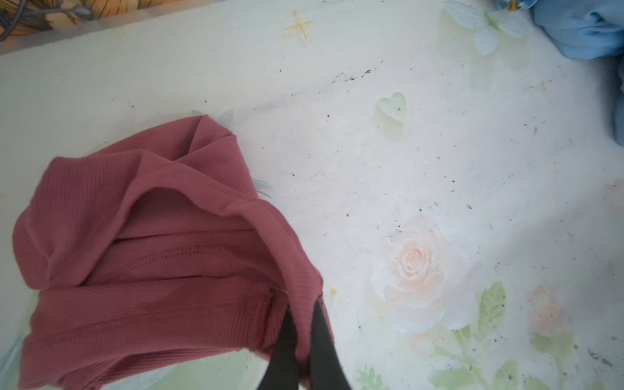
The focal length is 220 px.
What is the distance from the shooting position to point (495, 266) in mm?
232

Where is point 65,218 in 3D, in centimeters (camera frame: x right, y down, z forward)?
(-15.2, 1.8, 13.9)

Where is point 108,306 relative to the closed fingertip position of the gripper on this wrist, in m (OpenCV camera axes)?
(-0.115, 0.014, 0.035)

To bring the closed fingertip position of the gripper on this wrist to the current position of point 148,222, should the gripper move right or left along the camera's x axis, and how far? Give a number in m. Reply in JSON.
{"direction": "left", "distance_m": 0.103}

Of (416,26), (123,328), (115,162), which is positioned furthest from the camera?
(416,26)

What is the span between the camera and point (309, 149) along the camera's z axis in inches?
8.93

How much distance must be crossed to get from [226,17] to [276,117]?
4.76 inches

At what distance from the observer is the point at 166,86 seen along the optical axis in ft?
0.72

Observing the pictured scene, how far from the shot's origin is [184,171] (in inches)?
5.55

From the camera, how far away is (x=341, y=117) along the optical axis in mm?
237

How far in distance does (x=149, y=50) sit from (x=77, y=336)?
0.23 metres

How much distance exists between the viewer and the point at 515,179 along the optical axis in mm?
252

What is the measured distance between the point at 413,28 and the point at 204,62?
0.814ft

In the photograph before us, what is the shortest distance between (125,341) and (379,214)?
0.21 m

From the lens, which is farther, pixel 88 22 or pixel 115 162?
pixel 88 22

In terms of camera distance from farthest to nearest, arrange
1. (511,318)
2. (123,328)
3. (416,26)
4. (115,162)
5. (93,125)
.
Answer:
(416,26) > (511,318) > (93,125) > (115,162) > (123,328)

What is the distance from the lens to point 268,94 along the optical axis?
0.23 meters

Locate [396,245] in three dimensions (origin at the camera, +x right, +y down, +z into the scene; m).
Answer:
(0.093, 0.054, 0.222)

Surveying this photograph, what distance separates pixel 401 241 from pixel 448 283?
2.42 inches

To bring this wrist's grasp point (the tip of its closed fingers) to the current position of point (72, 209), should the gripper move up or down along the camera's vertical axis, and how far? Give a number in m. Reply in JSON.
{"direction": "up", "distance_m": 0.038}

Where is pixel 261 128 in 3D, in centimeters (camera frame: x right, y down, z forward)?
(-4.4, -5.7, 22.4)

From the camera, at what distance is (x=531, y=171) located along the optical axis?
257 mm

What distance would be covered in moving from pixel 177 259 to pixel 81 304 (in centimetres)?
5.4

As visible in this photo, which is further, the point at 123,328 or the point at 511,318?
the point at 511,318

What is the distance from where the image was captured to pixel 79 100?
20.6cm

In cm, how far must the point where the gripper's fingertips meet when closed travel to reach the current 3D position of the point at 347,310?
13.2

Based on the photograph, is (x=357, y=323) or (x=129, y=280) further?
(x=357, y=323)
